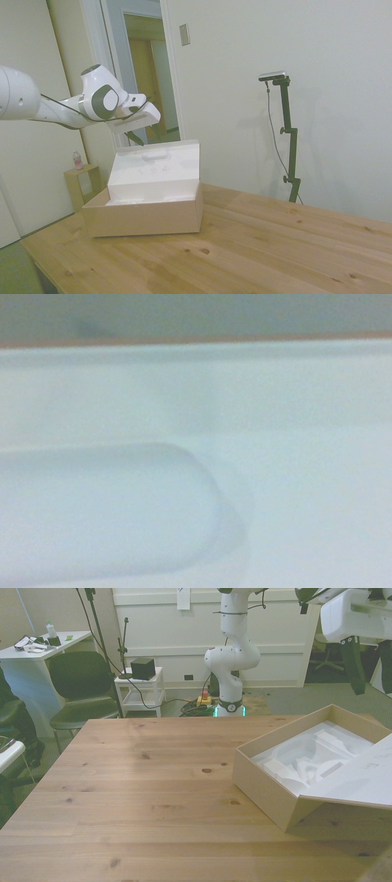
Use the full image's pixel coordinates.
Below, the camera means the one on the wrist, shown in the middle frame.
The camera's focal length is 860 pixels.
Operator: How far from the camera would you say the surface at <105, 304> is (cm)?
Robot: Approx. 95.0 centimetres.
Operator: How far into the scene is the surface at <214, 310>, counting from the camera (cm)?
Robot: Approx. 89.4 centimetres.
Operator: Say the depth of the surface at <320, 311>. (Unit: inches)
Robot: Approx. 33.2 inches.
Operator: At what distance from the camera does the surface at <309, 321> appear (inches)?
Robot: Approx. 33.7 inches.
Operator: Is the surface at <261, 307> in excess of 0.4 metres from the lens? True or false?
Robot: True.
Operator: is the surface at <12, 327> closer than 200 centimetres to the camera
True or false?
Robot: True.
